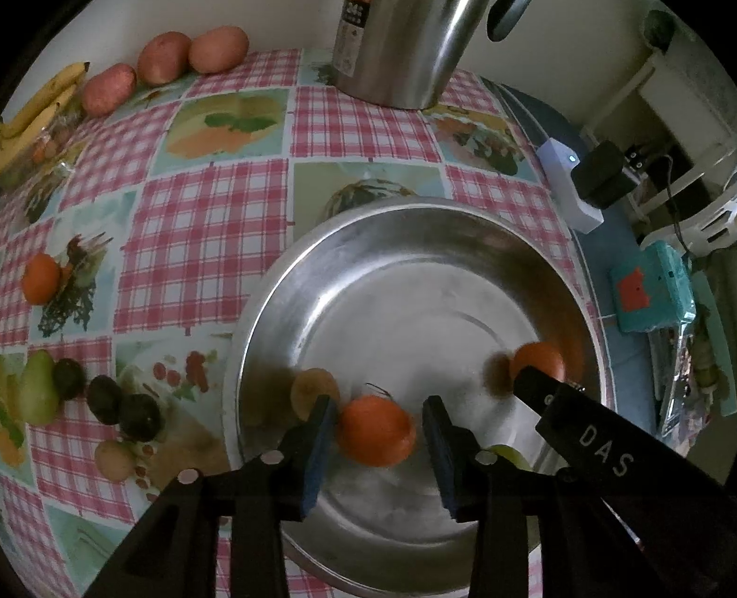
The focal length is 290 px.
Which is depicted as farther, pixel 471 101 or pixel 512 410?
pixel 471 101

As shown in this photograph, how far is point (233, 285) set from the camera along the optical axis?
15.7 cm

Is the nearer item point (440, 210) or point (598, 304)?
point (440, 210)

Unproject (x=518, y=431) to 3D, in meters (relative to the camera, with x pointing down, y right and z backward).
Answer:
(0.086, 0.100, -0.159)

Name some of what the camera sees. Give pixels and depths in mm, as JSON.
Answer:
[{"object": "blurred orange", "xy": [376, 431], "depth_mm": 102}]

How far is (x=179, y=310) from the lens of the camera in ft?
0.476

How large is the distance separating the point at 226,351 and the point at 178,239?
0.277ft

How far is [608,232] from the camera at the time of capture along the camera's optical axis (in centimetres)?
26.4

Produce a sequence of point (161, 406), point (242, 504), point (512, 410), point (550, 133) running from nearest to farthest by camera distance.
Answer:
point (242, 504) → point (161, 406) → point (512, 410) → point (550, 133)

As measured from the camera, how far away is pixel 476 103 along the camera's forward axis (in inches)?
11.15

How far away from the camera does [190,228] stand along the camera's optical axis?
162 mm

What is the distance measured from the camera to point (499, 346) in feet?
0.579

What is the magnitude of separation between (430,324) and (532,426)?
4.10 inches

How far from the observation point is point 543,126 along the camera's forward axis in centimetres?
31.6

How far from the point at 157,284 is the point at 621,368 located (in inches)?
15.59

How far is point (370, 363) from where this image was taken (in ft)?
0.514

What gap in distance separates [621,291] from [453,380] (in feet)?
0.728

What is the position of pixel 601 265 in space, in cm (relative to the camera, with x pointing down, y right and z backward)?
(-4.3, 24.9, -23.5)
